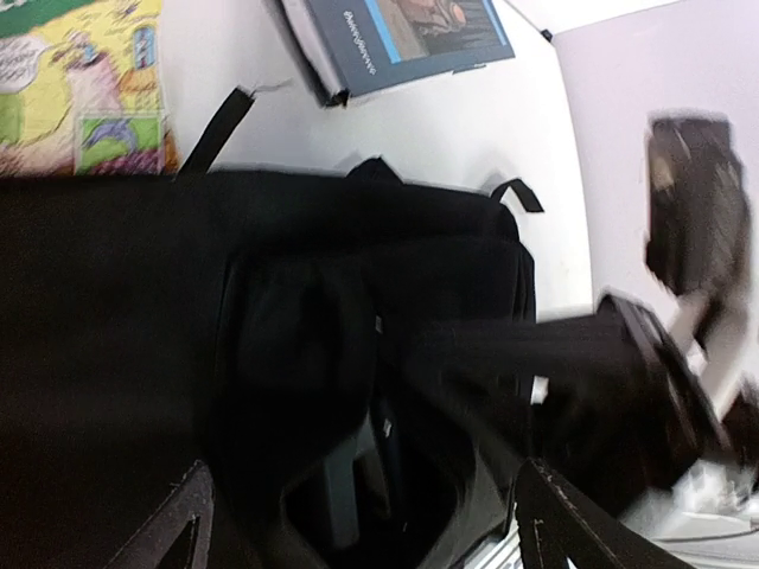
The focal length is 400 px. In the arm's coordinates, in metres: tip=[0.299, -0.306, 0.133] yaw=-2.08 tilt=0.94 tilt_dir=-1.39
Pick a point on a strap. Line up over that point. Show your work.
Strap: pixel (528, 200)
Spot straight below the gripper: (200, 405)
Gap right in the image ~ 0.368 m
Gap up in the image ~ 0.171 m
Image right, in the arm's axes = (cos(yaw), sin(yaw)) = (cos(-2.08), sin(-2.08)) = (-0.487, -0.873)
Image up, in the arm's axes = (-sin(yaw), cos(yaw)) = (0.873, -0.487)
Move = gap right * image right + gap up * image up = 0.368 * (-0.487, -0.873) + 0.171 * (0.873, -0.487) = (-0.030, -0.405) m
New position = tip + move = (0.299, -0.306) + (-0.030, -0.405) = (0.269, -0.711) m
Length of the move = sqrt((-0.030)**2 + (-0.405)**2) = 0.406 m
Lined up to begin with (within 0.02 m)? 0.406 >= 0.02, so no
